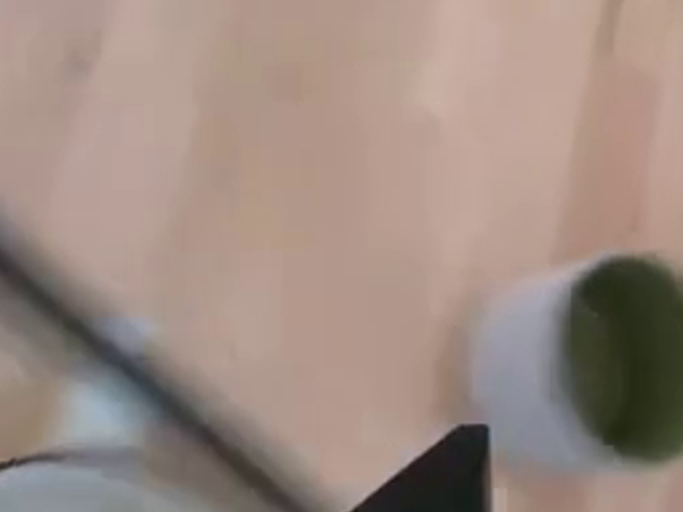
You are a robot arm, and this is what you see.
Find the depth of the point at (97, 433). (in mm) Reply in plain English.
Relative to the camera, the point at (97, 433) sits at a depth of 368mm.
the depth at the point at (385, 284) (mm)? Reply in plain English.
Relative to the camera, the point at (385, 284) sits at a depth of 424mm.
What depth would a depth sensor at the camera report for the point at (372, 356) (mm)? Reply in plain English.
The distance between the lens and the point at (372, 356) is 413mm.
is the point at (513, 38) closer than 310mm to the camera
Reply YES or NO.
NO.
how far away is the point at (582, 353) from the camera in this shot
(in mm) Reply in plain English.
The distance between the camera and the point at (582, 353) comes out to 434mm.
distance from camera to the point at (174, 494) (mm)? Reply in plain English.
The camera depth at the point at (174, 494) is 372mm.
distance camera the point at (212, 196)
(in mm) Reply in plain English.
Seen from the camera, the point at (212, 196) lies at a depth of 409mm.
